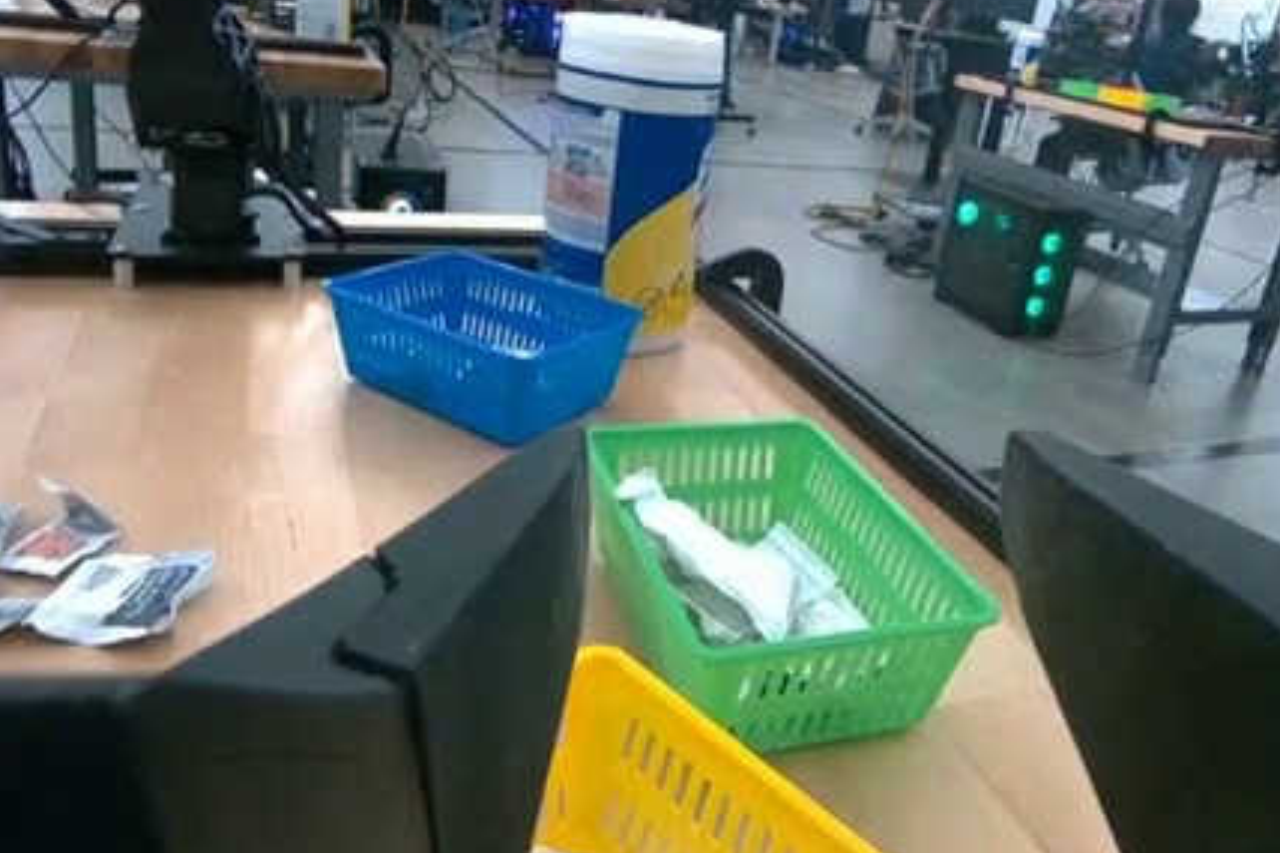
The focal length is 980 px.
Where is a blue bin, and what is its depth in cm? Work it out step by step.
Pixel: (482, 363)
Opposite edges: (329, 295), (610, 388)
Size in pixels = √((610 - 329)² + (388 - 295)²) = 296 px
Physical size ≈ 16.7 cm
Distance from the camera = focal length × physical size / size in pixels = 980 × 16.7 / 296 = 55.3 cm
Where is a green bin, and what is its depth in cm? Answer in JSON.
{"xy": [800, 692], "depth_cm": 33.7}
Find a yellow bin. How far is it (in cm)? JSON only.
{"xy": [662, 791], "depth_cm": 26.9}
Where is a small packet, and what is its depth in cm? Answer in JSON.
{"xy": [115, 606], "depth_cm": 36.1}
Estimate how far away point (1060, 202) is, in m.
2.980
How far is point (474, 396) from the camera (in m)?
0.527
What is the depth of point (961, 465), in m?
0.564
